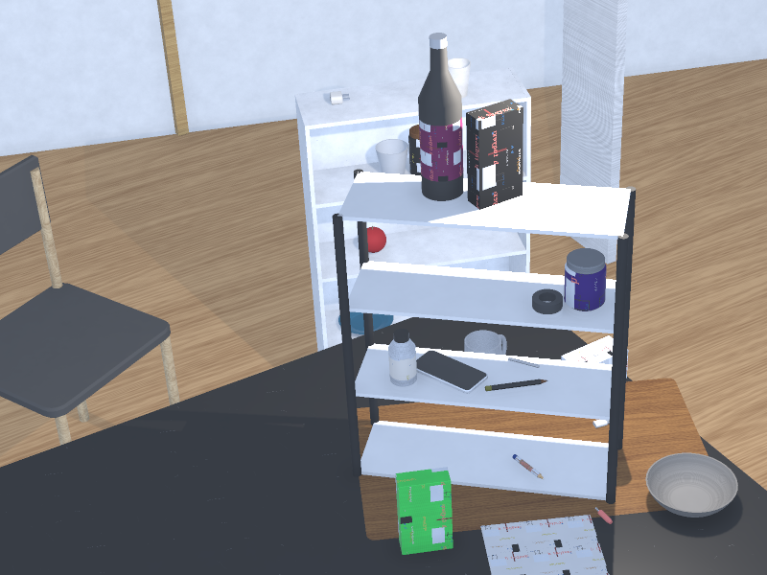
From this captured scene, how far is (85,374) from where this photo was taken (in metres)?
3.658

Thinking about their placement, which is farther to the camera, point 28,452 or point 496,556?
point 28,452

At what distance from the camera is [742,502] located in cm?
281.8

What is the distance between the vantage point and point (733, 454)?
13.084 ft

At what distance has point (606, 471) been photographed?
2901 millimetres

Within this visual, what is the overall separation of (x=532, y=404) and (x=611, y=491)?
0.232 metres

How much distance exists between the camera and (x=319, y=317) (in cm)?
406.9

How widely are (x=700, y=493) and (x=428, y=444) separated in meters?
0.547

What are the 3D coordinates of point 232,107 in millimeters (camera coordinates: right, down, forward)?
(-584, -695, 5718)

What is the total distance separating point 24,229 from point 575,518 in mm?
1761

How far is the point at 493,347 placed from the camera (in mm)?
3156

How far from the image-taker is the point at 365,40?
18.603 feet

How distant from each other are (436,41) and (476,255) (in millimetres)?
1560

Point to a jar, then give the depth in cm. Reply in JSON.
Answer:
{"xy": [585, 279], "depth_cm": 263.0}

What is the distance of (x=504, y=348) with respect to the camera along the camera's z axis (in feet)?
10.436

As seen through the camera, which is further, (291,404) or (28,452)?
(28,452)

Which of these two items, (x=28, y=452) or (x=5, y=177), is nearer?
(x=5, y=177)

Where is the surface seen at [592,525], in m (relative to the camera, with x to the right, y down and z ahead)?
(0.393, 0.449, 2.784)
